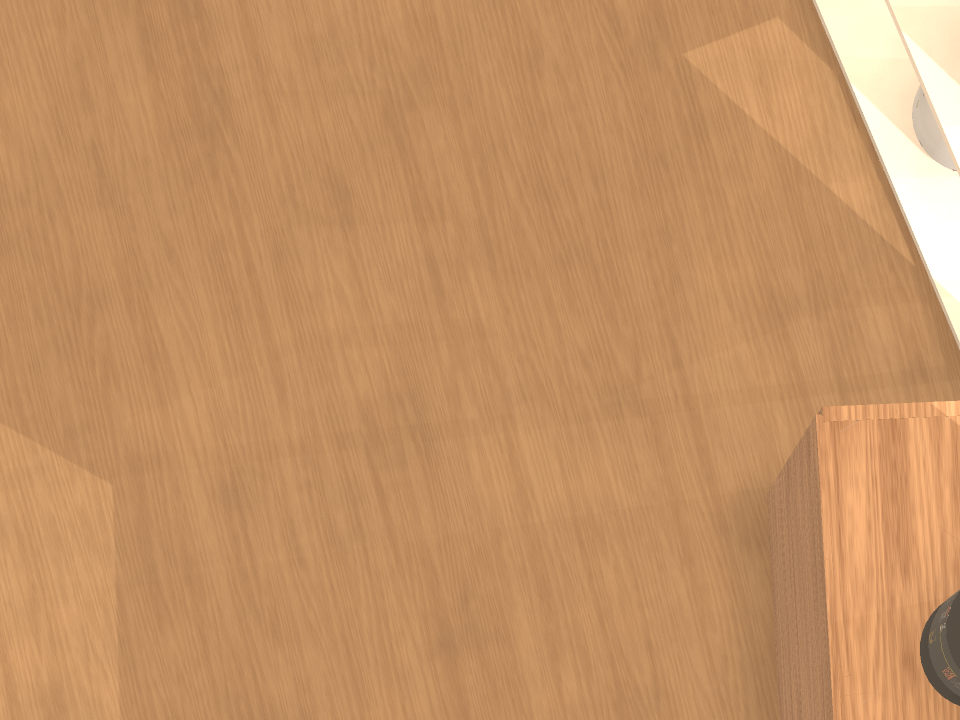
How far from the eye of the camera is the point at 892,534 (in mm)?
2045

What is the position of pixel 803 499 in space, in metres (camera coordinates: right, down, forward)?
(0.172, 0.074, 2.147)

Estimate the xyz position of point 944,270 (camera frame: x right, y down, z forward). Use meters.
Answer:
(0.277, -0.053, 2.400)

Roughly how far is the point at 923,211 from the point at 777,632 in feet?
0.881

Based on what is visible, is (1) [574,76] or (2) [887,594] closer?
(2) [887,594]

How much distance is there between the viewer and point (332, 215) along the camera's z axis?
2415 millimetres

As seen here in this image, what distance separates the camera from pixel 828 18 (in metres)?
2.423

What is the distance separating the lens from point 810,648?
2144 millimetres

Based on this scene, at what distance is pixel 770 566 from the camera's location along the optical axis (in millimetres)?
2384

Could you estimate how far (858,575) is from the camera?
80.38 inches

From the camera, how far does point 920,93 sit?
236.5cm

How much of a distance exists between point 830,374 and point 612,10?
257mm

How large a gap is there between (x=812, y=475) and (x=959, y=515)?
8.5cm

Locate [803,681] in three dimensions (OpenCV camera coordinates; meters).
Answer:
(0.176, 0.175, 2.196)

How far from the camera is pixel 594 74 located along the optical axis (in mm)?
2428

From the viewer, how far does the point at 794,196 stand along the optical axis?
241.7cm

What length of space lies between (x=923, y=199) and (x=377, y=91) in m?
0.334

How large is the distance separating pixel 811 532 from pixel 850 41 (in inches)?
16.70

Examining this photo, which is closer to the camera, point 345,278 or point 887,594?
point 887,594

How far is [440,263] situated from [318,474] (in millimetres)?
146
